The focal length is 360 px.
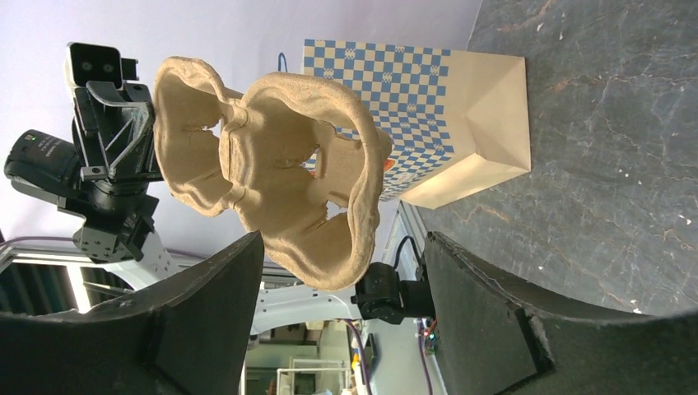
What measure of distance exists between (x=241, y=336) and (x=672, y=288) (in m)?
0.305

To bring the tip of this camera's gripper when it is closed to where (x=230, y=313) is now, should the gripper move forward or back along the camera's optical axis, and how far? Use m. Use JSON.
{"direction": "back", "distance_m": 0.046}

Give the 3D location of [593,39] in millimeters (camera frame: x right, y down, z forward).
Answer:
(243, -158, 348)

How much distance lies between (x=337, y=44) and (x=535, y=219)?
0.991 feet

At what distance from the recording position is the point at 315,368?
132.00 inches

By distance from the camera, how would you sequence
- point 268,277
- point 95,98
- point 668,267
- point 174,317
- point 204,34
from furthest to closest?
point 268,277
point 204,34
point 95,98
point 668,267
point 174,317

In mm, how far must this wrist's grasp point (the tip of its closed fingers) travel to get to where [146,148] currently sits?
228

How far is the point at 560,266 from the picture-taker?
36.0cm

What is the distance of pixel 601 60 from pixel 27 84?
89.8 centimetres

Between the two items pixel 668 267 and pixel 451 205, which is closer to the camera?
pixel 668 267

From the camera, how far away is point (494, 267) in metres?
0.101

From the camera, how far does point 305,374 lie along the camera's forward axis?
334.7 cm

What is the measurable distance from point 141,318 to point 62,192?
40.8 cm

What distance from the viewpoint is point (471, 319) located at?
3.66 inches

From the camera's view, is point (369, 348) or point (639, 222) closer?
point (639, 222)

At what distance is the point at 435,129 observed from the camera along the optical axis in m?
0.427

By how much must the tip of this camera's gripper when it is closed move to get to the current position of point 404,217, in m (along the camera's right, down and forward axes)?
(0.137, 0.028, 0.689)

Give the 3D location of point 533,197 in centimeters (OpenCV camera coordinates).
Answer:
(21.6, -0.2, 41.0)

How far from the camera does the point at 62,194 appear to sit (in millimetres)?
372

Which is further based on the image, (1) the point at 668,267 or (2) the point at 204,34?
(2) the point at 204,34

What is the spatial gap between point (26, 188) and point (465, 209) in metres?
0.560

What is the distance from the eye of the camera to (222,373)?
0.099 m

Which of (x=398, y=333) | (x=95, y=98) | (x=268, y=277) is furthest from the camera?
(x=268, y=277)

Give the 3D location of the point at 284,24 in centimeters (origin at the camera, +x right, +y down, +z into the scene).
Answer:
(-11.4, -31.7, 64.4)

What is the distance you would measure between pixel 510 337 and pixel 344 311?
1.699ft

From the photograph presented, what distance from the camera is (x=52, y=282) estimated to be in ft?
8.419

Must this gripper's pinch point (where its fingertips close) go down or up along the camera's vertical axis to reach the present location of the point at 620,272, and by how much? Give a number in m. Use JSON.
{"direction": "down", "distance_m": 0.045}
